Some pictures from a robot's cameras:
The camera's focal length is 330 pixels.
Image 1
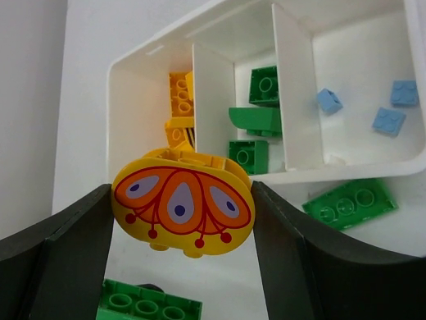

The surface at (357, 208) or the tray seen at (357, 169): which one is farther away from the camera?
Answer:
The surface at (357, 208).
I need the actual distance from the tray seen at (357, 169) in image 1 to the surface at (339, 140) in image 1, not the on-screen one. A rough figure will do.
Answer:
Approx. 103 millimeters.
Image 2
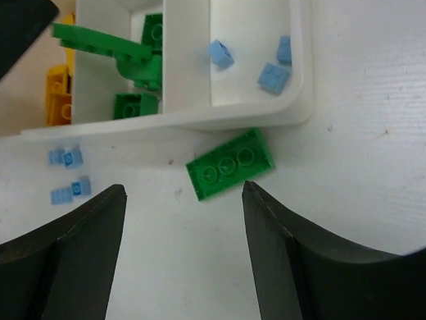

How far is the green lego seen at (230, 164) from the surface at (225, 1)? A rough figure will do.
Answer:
Approx. 130 millimeters.
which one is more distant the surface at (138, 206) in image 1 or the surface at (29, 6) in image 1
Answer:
The surface at (29, 6) in image 1.
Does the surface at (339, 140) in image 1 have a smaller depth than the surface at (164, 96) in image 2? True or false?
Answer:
False.
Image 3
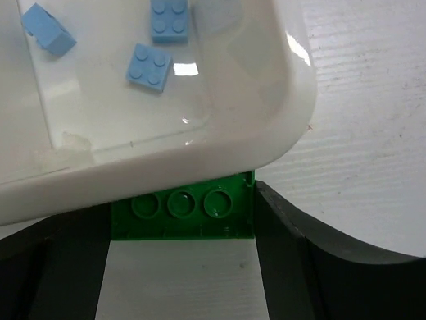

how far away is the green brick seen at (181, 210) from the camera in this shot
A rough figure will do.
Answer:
Approx. 135 millimeters.
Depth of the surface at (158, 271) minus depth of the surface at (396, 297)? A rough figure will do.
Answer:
Approx. 108 millimeters.
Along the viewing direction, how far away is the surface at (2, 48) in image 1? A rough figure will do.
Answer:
Approx. 630 millimeters.
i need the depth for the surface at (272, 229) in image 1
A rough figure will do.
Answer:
Approx. 109 millimeters.
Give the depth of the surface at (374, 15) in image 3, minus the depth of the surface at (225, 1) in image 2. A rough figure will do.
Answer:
-100 millimeters.
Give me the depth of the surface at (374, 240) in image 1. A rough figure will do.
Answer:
Approx. 248 millimeters.
